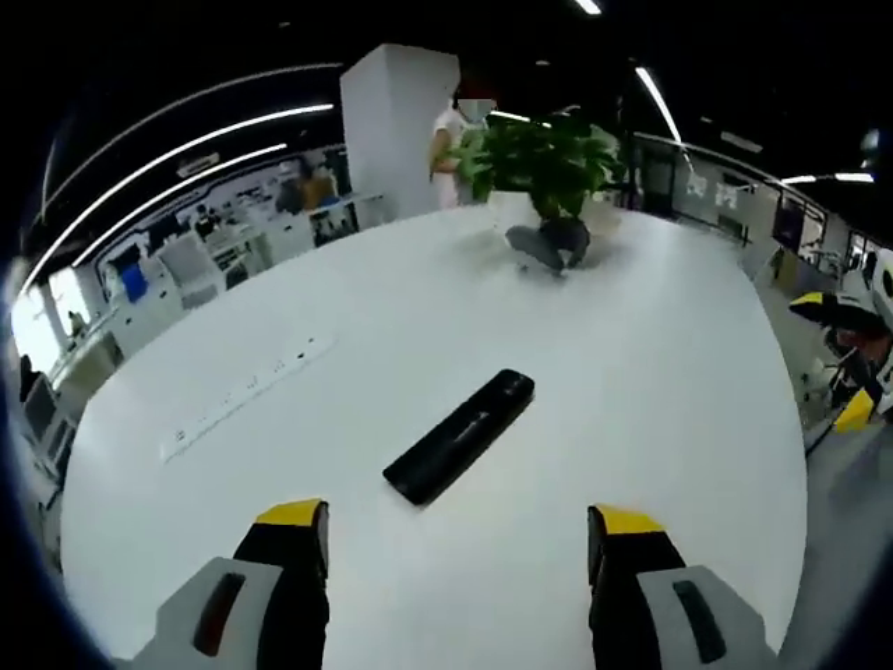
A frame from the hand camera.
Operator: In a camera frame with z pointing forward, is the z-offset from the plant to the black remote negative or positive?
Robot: Negative.
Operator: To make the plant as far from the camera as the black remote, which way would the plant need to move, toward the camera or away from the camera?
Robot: Toward the camera.
